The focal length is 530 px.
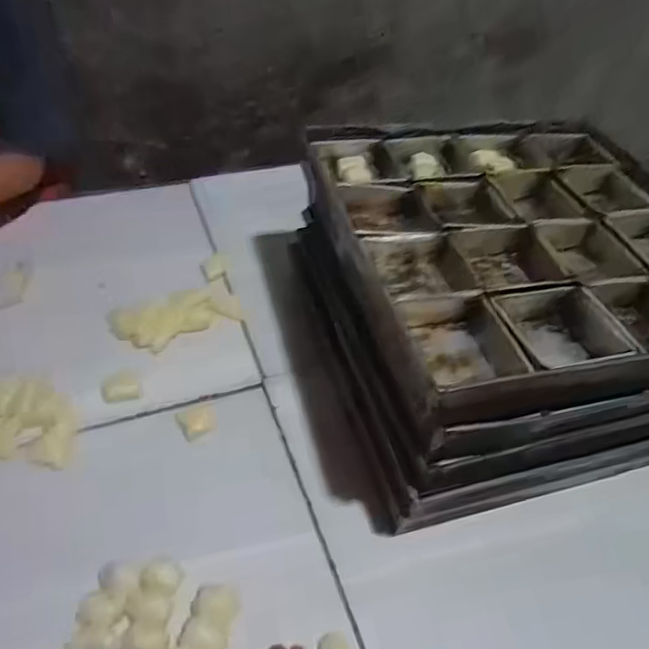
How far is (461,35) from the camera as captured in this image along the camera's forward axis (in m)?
1.46

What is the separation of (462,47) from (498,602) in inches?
54.36

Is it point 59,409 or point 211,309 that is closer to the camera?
point 59,409

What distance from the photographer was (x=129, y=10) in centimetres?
114.4

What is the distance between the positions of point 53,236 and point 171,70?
0.60 metres

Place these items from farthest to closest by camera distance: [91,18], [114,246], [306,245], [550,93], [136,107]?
1. [550,93]
2. [136,107]
3. [91,18]
4. [114,246]
5. [306,245]

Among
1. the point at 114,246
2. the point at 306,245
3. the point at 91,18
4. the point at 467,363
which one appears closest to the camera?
the point at 467,363

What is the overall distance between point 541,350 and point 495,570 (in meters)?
0.39

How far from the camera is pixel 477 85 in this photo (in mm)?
1521

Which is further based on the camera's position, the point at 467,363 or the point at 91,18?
the point at 91,18

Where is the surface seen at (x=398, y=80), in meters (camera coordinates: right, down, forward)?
(0.222, -0.729, 1.578)

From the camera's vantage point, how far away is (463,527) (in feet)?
2.61

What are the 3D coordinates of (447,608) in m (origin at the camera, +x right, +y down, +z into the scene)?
(0.182, 0.418, 0.778)

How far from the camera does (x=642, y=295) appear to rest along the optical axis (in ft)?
1.91

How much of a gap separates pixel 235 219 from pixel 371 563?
24.63 inches

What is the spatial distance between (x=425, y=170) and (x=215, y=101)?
0.81 metres

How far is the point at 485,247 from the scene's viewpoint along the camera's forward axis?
628mm

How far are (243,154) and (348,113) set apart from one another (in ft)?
0.98

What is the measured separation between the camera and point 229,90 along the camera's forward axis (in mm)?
1314

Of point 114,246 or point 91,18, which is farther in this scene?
point 91,18

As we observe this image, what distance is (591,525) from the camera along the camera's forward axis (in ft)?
2.29

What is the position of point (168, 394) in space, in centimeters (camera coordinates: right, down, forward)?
(-21.1, 9.4, 71.3)

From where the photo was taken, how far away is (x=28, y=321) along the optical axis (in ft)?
2.54
